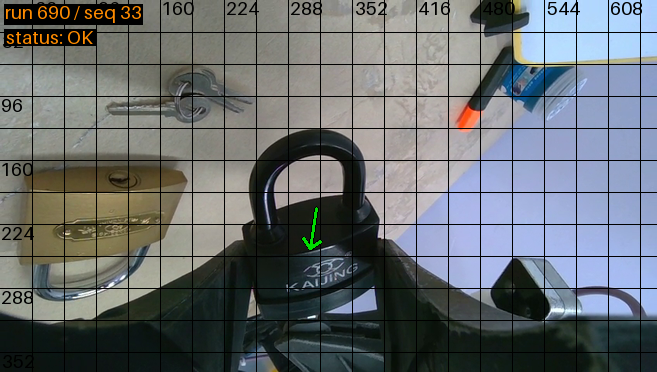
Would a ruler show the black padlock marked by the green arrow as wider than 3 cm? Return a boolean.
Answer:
true
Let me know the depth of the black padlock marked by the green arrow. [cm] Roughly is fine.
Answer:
13
